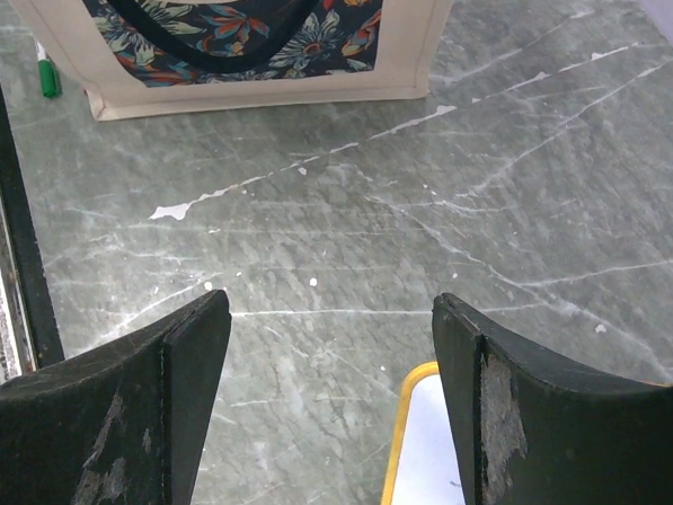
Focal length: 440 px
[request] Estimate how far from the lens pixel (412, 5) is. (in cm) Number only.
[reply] 36.2
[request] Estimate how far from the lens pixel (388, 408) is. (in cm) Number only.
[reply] 37.7
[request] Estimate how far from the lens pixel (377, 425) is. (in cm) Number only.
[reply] 37.3
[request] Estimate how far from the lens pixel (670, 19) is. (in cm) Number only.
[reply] 48.4
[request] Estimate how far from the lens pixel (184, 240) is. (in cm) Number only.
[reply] 41.6
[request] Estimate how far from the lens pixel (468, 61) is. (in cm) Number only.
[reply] 47.9
